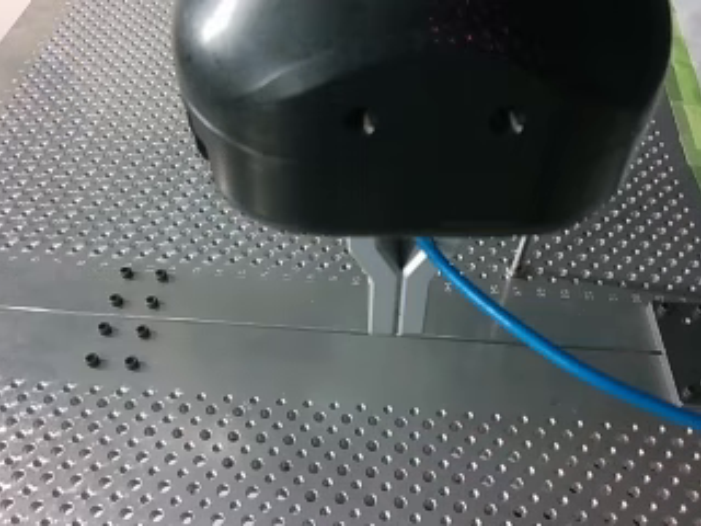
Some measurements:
**Question:** Estimate the camera's range to the point at (x=134, y=489).
**Answer:** 44.5 cm.

**Question:** how far is it the point at (x=134, y=489) to the point at (x=673, y=399)
**Answer:** 39.7 cm.

**Question:** I need to know which of the point at (x=101, y=88) and the point at (x=671, y=465) is farther from the camera.
**Answer:** The point at (x=101, y=88).

**Question:** Depth comparison between the point at (x=673, y=399) and the point at (x=25, y=167): which is farther?
**Answer:** The point at (x=25, y=167).

